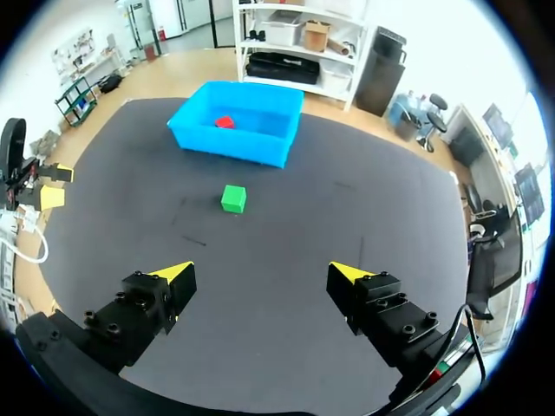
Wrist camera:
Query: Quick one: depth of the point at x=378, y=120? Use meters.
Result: Approximately 1.542 meters.
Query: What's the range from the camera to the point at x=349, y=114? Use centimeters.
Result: 152.6 centimeters.
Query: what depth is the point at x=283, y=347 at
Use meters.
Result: It's roughly 0.195 meters from the lens.
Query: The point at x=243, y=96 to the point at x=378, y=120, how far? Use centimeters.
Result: Just about 181.0 centimeters.
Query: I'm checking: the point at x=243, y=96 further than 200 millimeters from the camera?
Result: yes
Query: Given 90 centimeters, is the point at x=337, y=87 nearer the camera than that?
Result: no
